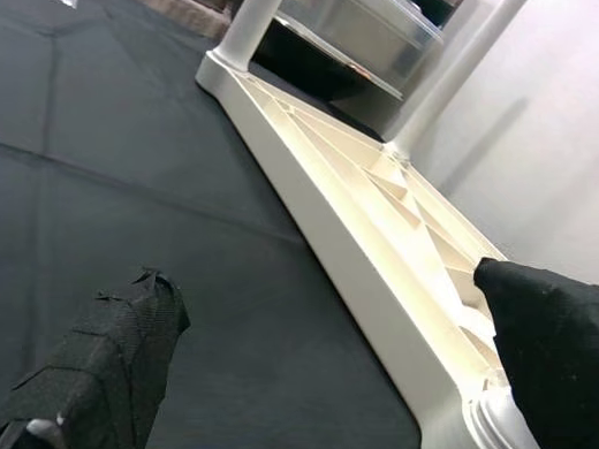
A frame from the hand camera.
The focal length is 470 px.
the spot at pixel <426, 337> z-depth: 10.1in
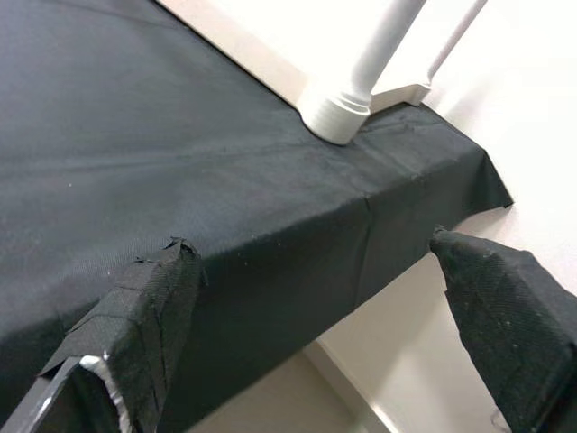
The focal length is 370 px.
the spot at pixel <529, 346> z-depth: 2.7in
